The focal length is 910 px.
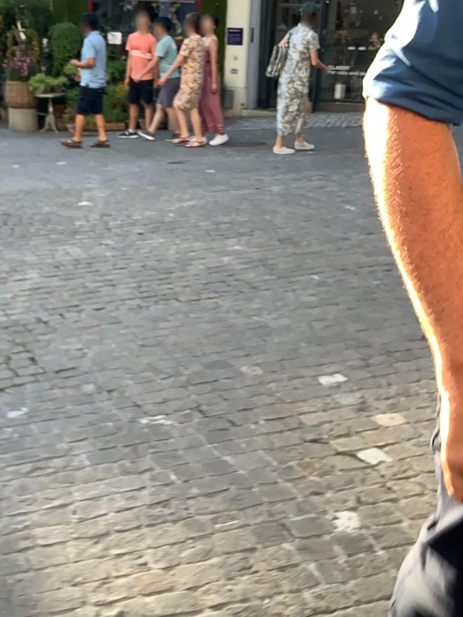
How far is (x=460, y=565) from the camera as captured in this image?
48.3 inches

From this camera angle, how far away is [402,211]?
3.14ft

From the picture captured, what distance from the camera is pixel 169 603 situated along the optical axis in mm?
2184

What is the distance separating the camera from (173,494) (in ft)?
8.94

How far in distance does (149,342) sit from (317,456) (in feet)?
4.33

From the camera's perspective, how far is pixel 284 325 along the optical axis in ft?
14.2

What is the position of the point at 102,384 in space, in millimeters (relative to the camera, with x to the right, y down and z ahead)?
(-514, 304, 3592)

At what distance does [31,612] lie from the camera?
214 cm

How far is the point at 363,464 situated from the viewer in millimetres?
2923

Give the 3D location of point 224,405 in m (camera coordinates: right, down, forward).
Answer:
(-0.03, 0.36, 3.39)

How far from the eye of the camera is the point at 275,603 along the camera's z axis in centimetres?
220

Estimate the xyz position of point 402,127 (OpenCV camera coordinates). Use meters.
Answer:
(0.18, -0.19, 0.96)

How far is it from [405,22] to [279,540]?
5.87ft

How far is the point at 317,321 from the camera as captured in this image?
4.37 meters
